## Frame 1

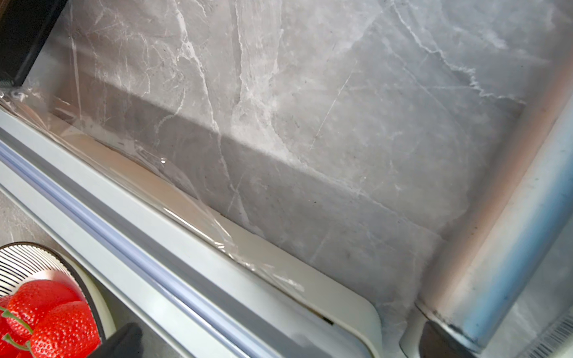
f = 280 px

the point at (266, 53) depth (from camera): 0.212 m
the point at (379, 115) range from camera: 0.178 m
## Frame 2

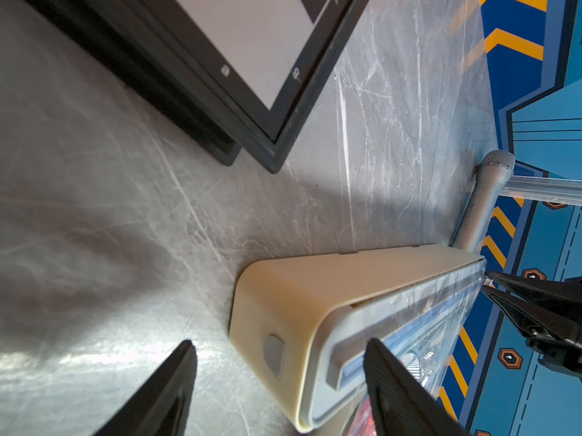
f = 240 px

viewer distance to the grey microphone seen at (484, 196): 0.424 m
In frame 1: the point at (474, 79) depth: 0.164 m
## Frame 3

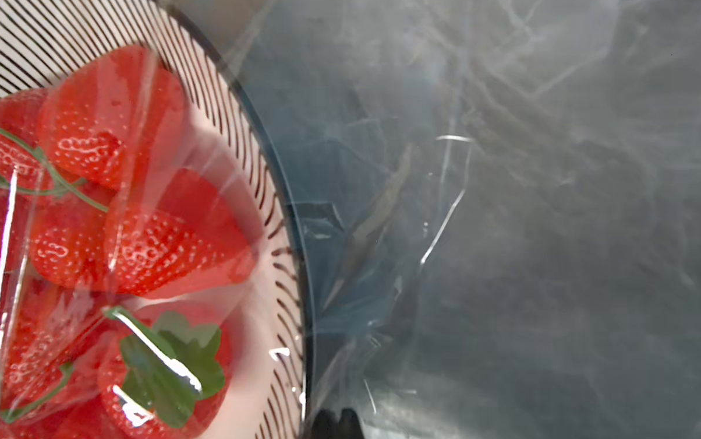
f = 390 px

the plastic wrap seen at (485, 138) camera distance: 0.113 m
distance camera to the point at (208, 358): 0.117 m
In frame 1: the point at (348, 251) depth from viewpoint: 0.173 m
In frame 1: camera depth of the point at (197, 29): 0.237 m
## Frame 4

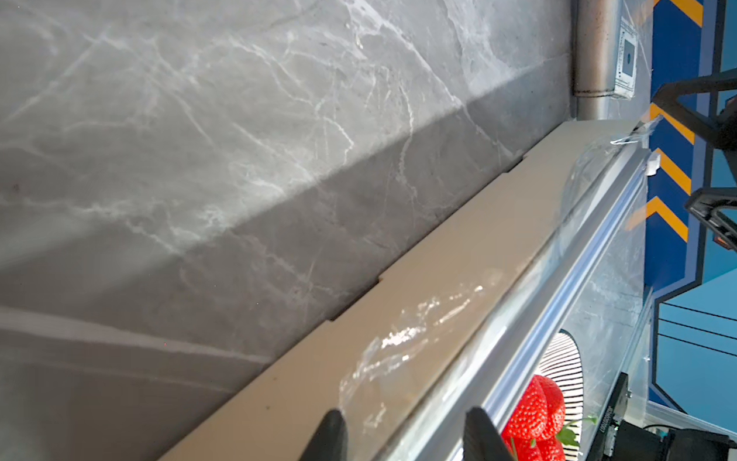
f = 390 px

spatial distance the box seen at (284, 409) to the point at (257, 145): 0.080 m
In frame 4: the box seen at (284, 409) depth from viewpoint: 0.132 m
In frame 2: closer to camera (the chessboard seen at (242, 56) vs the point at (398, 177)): the chessboard seen at (242, 56)
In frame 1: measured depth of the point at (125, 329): 0.088 m
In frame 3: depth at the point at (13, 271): 0.132 m
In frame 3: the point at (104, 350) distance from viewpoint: 0.118 m
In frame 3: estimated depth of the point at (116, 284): 0.117 m
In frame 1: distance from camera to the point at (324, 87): 0.193 m
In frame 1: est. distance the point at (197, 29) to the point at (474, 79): 0.207 m
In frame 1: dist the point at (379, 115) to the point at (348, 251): 0.081 m
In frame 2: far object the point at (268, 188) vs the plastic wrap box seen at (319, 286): the point at (268, 188)
